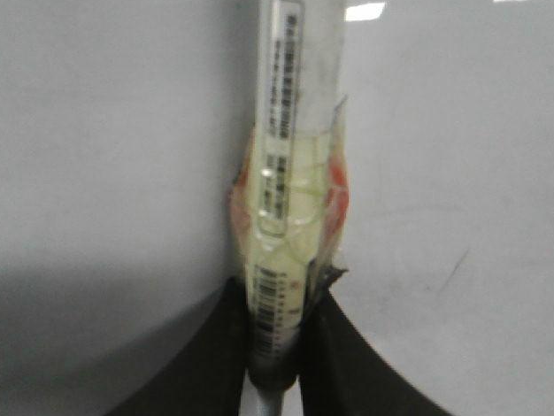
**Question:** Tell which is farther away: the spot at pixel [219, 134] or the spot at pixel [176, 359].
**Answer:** The spot at pixel [219, 134].

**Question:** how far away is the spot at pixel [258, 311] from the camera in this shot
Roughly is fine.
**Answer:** 95 millimetres.

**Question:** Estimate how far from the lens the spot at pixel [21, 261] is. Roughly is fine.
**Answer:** 106 millimetres.

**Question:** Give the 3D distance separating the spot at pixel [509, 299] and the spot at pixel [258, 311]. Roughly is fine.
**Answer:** 87 millimetres.

